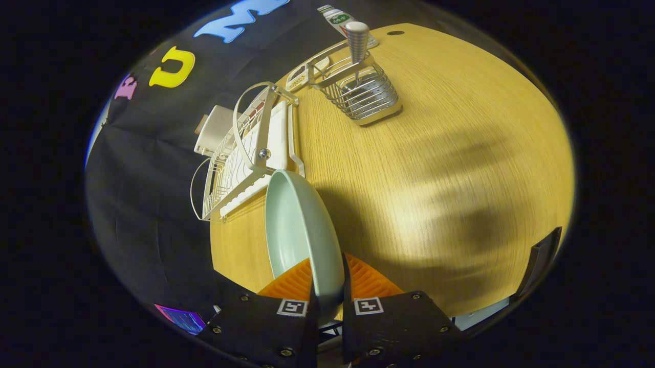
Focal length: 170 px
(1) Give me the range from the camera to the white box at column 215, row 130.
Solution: The distance between the lens and the white box at column 215, row 130 is 44 centimetres.
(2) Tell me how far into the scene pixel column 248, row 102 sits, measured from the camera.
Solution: Pixel column 248, row 102 is at a depth of 63 centimetres.
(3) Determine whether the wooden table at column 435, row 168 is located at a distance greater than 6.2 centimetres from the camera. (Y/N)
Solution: Y.
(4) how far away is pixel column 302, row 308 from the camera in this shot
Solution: From the lens, pixel column 302, row 308 is about 6 centimetres away.
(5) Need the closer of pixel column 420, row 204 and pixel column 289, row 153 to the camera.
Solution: Measured from the camera, the closer of pixel column 420, row 204 and pixel column 289, row 153 is pixel column 420, row 204.
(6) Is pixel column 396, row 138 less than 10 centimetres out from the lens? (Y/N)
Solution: N.
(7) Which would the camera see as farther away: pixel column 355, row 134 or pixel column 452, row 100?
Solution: Comparing how far pixel column 355, row 134 and pixel column 452, row 100 are from the camera, the farther is pixel column 355, row 134.
